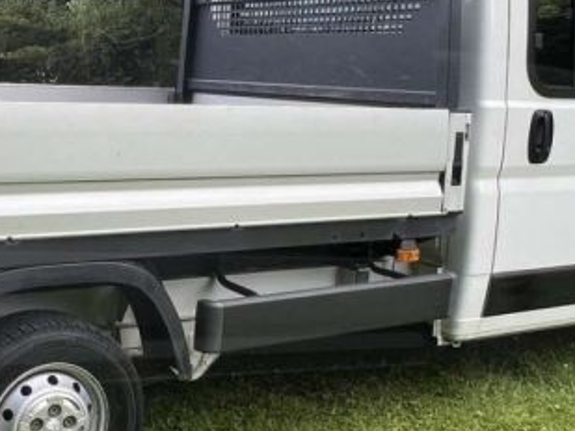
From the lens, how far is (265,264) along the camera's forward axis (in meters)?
3.90

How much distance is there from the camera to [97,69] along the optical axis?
11162 mm

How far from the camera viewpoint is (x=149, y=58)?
1119 centimetres

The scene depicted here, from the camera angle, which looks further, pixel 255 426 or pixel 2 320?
pixel 255 426

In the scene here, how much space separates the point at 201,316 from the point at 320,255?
73 centimetres

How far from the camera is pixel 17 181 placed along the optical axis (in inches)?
113

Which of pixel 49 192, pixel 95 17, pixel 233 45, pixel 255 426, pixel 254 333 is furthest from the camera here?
pixel 95 17

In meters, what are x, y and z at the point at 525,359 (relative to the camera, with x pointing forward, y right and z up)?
(5.28, 1.21, -0.74)

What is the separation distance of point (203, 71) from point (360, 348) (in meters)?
1.70

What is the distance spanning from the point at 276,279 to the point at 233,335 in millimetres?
562

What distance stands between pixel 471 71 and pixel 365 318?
110 cm

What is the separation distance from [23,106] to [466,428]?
8.10ft

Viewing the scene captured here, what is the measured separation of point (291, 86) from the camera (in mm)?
4741

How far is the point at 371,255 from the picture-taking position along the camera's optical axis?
4146 millimetres

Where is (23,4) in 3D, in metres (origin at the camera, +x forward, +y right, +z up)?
(11.35, -3.12, 2.50)

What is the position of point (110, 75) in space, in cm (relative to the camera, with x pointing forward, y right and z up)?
(1127, -205, 163)

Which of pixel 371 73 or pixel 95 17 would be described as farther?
pixel 95 17

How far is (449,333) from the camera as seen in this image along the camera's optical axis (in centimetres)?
423

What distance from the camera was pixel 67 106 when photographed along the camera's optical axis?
292cm

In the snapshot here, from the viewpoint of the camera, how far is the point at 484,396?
472 cm

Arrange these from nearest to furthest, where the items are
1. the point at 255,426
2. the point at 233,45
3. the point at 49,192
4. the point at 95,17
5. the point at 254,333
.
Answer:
the point at 49,192 < the point at 254,333 < the point at 255,426 < the point at 233,45 < the point at 95,17

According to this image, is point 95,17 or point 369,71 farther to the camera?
point 95,17

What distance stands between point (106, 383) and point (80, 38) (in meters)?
8.30
